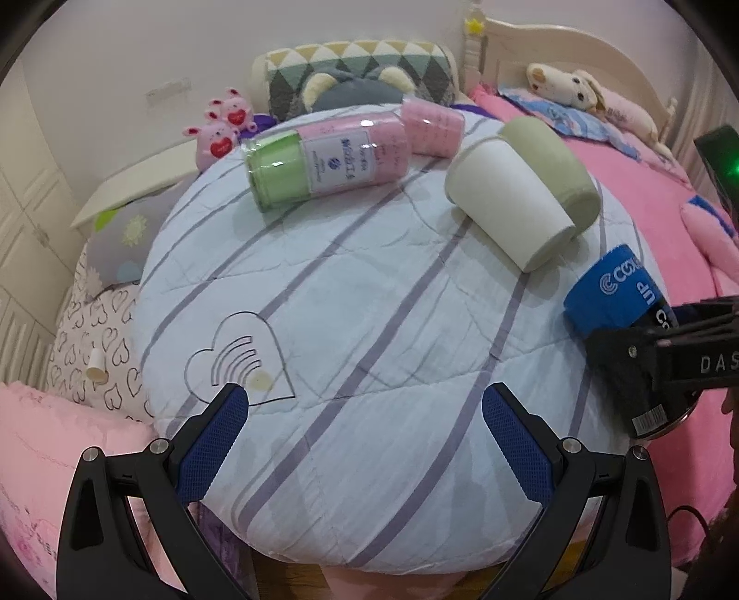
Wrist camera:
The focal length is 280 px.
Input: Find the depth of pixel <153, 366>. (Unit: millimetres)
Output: Approximately 150 mm.
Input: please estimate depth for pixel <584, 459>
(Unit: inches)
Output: I'd say 2 in.
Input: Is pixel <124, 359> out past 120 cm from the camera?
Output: no
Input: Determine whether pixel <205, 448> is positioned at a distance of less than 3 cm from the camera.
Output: no
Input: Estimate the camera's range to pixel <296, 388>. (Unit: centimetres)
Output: Around 14 cm.
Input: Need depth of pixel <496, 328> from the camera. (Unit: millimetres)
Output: The camera is 159 mm from pixel <496, 328>.
